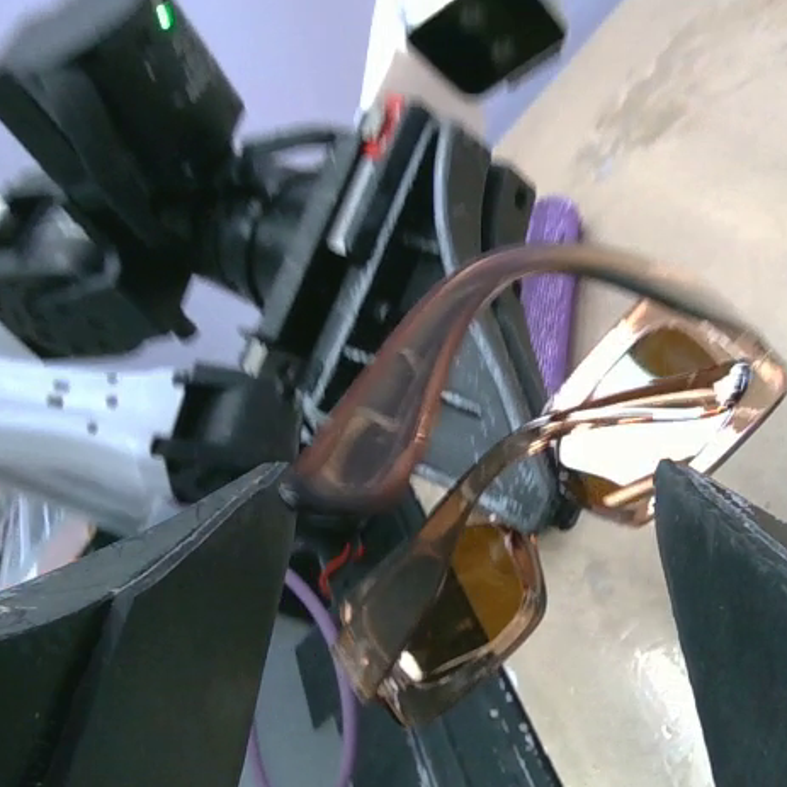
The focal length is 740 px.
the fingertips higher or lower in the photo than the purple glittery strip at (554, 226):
lower
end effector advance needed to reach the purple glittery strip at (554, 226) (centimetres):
33
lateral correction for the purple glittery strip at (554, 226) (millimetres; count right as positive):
55
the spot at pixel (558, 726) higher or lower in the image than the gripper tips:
lower
